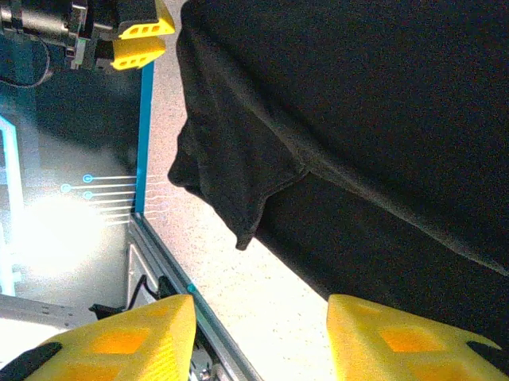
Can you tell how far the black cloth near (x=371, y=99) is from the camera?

~0.204 metres

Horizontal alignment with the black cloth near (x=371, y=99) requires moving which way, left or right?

Right

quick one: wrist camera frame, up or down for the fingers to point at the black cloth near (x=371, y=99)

Up

